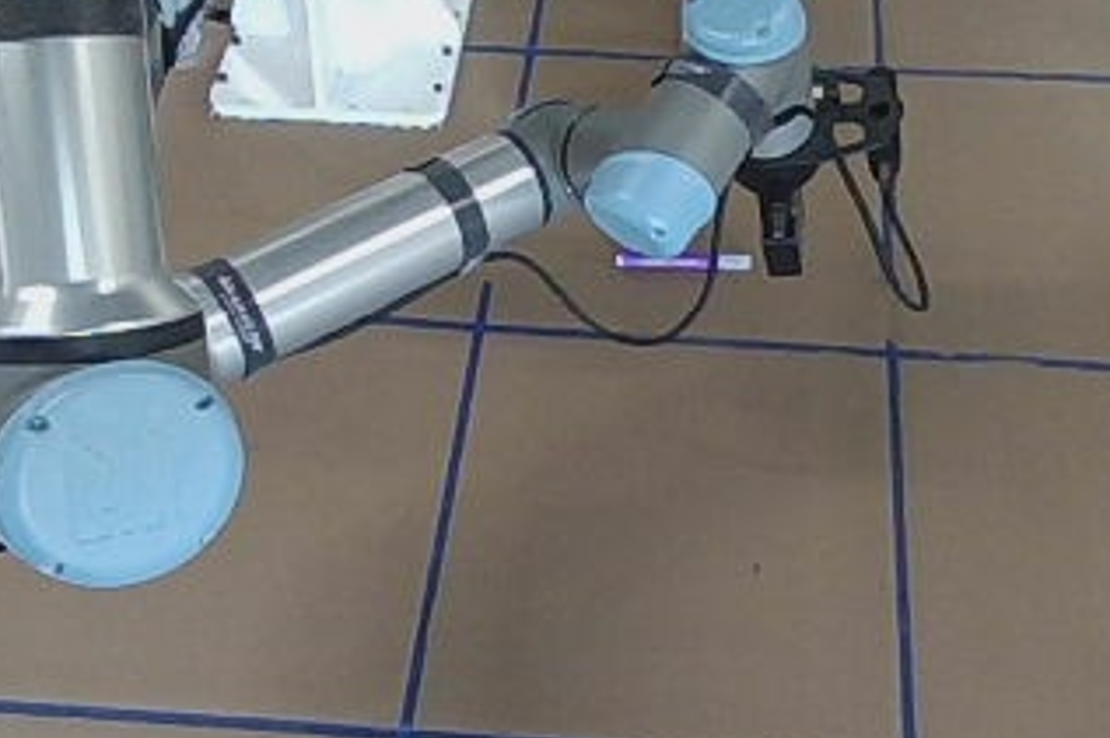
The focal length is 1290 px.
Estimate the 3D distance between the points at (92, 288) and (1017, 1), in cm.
122.4
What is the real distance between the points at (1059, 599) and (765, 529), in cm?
25.3
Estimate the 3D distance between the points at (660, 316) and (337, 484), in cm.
34.5
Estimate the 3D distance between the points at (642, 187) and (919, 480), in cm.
47.5
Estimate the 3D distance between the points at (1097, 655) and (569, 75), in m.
0.83
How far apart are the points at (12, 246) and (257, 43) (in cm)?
92.1
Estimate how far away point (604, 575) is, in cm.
110.1
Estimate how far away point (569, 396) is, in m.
1.21
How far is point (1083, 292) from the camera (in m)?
1.28
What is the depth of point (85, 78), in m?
0.60
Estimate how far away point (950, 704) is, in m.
1.04
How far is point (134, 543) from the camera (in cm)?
62.8
